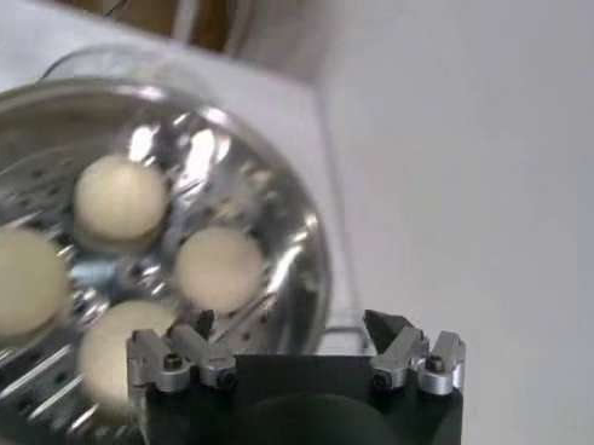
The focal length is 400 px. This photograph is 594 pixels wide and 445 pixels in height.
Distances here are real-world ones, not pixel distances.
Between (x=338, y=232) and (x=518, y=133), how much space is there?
0.943 ft

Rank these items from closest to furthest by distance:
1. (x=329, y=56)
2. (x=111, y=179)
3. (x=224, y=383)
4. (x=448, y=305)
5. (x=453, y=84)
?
1. (x=224, y=383)
2. (x=111, y=179)
3. (x=448, y=305)
4. (x=453, y=84)
5. (x=329, y=56)

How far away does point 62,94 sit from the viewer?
1.032 ft

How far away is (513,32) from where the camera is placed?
45.5cm

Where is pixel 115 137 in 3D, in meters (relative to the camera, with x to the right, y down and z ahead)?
(-0.173, -0.081, 0.371)

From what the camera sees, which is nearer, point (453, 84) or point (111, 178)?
point (111, 178)

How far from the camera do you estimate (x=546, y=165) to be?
1.281ft

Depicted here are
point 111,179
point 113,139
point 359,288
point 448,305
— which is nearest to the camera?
point 111,179

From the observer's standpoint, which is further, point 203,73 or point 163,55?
point 203,73

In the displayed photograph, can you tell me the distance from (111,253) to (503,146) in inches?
15.97

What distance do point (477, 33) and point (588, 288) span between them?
333 millimetres

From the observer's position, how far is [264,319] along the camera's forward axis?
0.35 metres

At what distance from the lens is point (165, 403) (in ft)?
0.44

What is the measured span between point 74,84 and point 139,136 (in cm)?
7.4

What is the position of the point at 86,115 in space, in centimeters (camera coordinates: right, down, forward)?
(-18.8, -9.5, 34.5)

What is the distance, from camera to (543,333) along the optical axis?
361 millimetres

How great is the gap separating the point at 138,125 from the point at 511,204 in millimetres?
377

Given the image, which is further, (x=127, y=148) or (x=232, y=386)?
(x=127, y=148)

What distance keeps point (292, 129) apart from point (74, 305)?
0.49 m

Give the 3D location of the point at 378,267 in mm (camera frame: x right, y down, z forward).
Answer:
(120, 68, 608)

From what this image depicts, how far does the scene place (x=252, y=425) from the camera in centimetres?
12.6

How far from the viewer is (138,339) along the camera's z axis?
0.16 m

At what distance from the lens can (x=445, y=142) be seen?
523 millimetres
